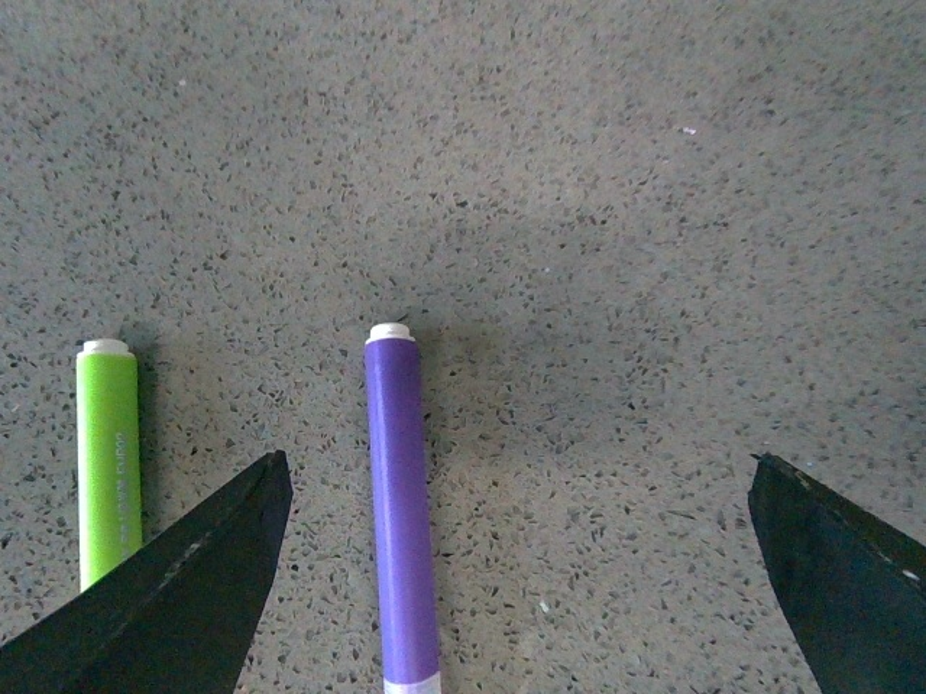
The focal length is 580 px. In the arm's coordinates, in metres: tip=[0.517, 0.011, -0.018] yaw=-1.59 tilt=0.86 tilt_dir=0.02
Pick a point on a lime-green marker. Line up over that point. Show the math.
Lime-green marker: at (107, 367)
Where the gripper would land: (500, 508)
Gap right in the image ~ -0.115 m
Gap up in the image ~ 0.037 m
Image right, in the arm's axes = (cos(yaw), sin(yaw)) = (cos(-1.59), sin(-1.59)) = (-0.019, -1.000)
Image up, in the arm's axes = (-sin(yaw), cos(yaw)) = (1.000, -0.019)
Move = gap right * image right + gap up * image up = -0.115 * (-0.019, -1.000) + 0.037 * (1.000, -0.019) = (0.039, 0.114) m
New position = tip + move = (0.517, 0.011) + (0.039, 0.114) = (0.556, 0.125) m
Distance to move = sqrt(0.039**2 + 0.114**2) = 0.120 m
Lined up already (within 0.02 m)? 0.120 >= 0.02, so no
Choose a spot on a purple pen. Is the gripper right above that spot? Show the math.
Purple pen: at (394, 375)
Where the gripper would land: (500, 508)
Gap right in the image ~ -0.031 m
Gap up in the image ~ 0.036 m
Image right, in the arm's axes = (cos(yaw), sin(yaw)) = (cos(-1.59), sin(-1.59)) = (-0.019, -1.000)
Image up, in the arm's axes = (-sin(yaw), cos(yaw)) = (1.000, -0.019)
Move = gap right * image right + gap up * image up = -0.031 * (-0.019, -1.000) + 0.036 * (1.000, -0.019) = (0.037, 0.030) m
New position = tip + move = (0.517, 0.011) + (0.037, 0.030) = (0.554, 0.041) m
Distance to move = sqrt(0.037**2 + 0.030**2) = 0.048 m
Lined up (within 0.02 m)? 0.048 >= 0.02, so no
